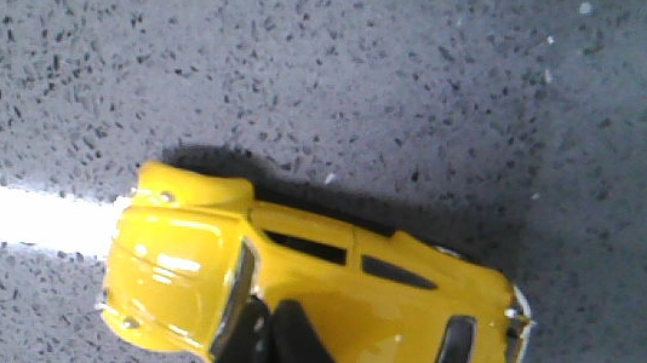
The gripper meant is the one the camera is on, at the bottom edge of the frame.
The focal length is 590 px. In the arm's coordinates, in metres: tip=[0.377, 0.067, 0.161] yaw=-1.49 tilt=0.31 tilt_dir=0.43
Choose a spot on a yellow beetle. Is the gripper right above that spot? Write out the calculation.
Yellow beetle: pixel (425, 327)
Spot straight below the gripper: (292, 286)
Gap right in the picture ≈ 0.031 m
Gap up in the picture ≈ -0.002 m
Picture right, in the arm's axes = (cos(yaw), sin(yaw)) = (cos(-1.49), sin(-1.49)) = (0.081, -0.997)
Picture up, in the arm's axes = (-sin(yaw), cos(yaw)) = (0.997, 0.081)
Move = gap right × picture right + gap up × picture up = 0.031 × (0.081, -0.997) + (-0.002) × (0.997, 0.081) = (0.001, -0.031) m
Goal = tip + move = (0.377, 0.067) + (0.001, -0.031) = (0.378, 0.036) m
Length of the move = √(0.001² + (-0.031)²) = 0.031 m
Lined up (within 0.02 m)? 0.031 ≥ 0.02, so no
